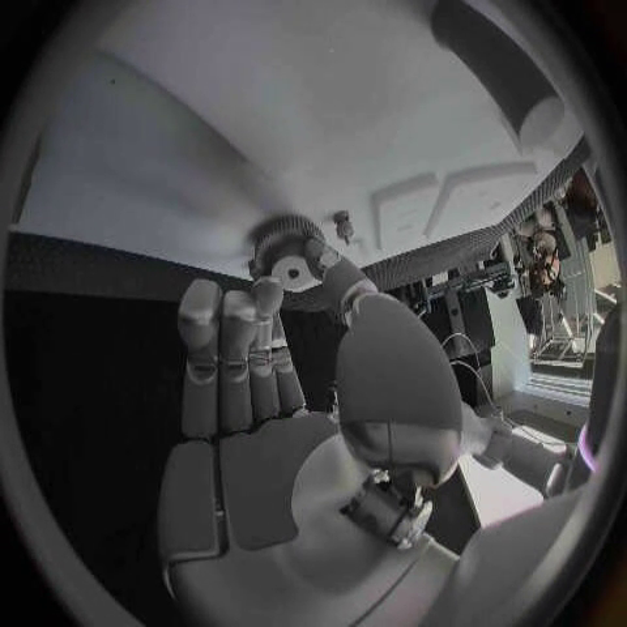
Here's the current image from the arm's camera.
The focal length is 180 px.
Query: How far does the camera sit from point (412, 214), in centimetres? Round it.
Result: I'd estimate 14 cm.
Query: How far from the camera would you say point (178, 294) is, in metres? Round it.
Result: About 0.20 m from the camera.
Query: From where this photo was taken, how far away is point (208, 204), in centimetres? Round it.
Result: Approximately 9 cm.
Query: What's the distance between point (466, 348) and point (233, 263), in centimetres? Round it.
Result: Around 127 cm, point to point.
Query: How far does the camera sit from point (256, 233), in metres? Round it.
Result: Approximately 0.13 m.
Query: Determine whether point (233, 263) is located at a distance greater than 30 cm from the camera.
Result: no
